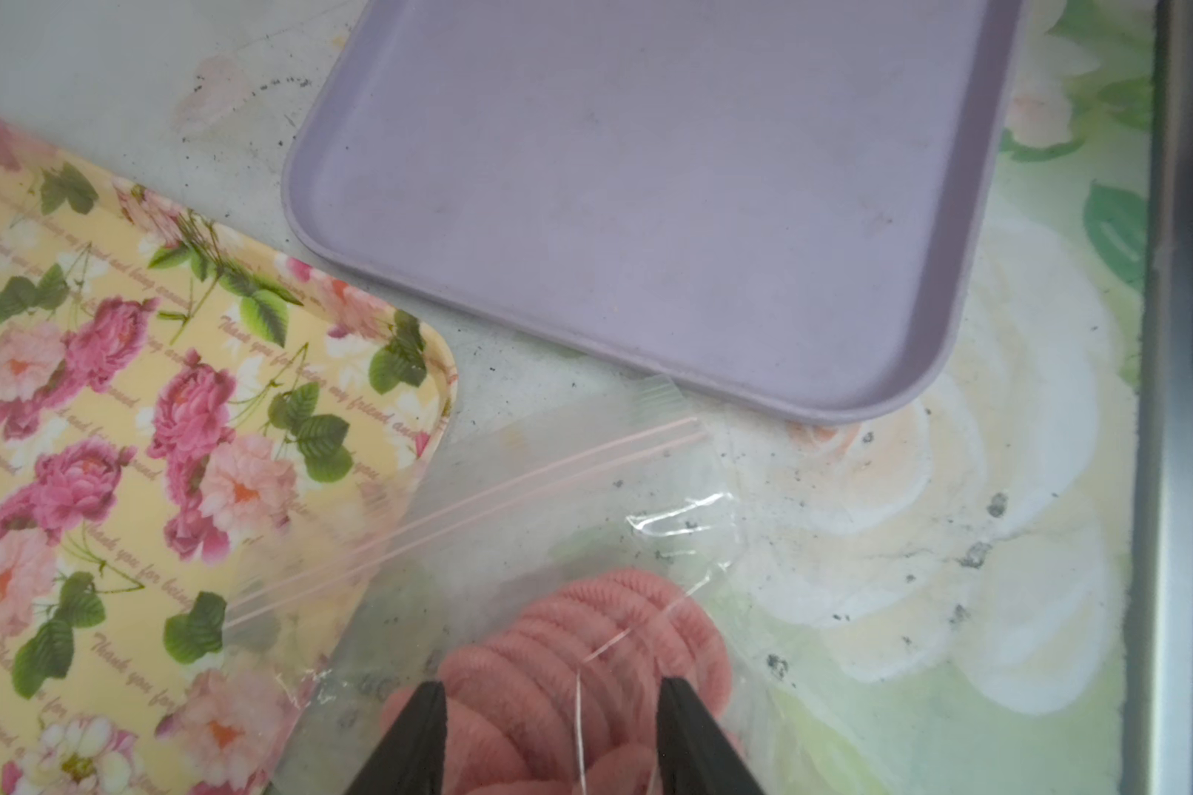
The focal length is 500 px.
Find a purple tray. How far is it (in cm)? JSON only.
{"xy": [630, 194], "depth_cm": 17.3}
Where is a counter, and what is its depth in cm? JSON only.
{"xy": [975, 498], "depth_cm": 13.8}
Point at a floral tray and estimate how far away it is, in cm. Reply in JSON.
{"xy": [91, 386], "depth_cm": 17.9}
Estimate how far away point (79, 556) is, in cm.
16.4
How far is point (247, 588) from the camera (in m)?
0.155
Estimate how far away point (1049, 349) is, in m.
0.145
